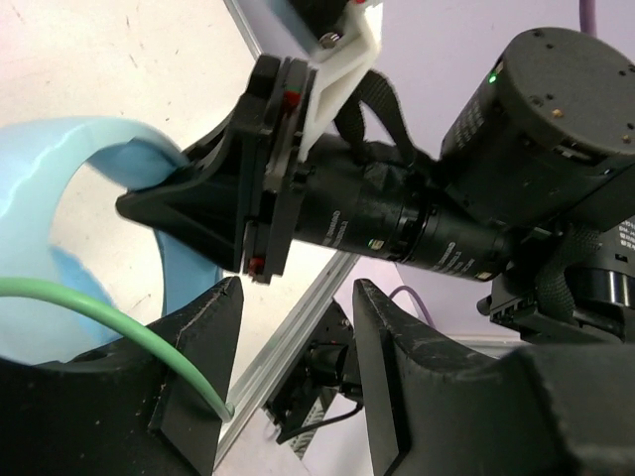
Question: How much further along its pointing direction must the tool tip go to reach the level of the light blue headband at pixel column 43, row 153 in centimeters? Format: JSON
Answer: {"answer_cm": 0.7}

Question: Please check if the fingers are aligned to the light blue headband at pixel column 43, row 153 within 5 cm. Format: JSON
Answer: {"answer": false}

